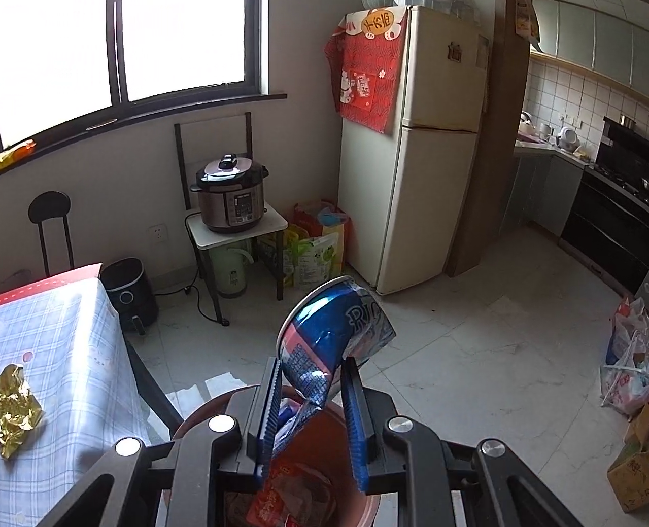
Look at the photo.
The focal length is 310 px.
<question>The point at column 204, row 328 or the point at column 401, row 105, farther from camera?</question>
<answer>the point at column 204, row 328</answer>
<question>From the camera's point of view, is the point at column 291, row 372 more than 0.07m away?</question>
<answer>yep</answer>
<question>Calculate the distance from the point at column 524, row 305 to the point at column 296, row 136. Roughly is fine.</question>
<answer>1.6m</answer>
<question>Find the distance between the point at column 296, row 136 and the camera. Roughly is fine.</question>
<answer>1.5m</answer>
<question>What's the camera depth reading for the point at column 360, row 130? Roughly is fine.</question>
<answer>1.3m</answer>
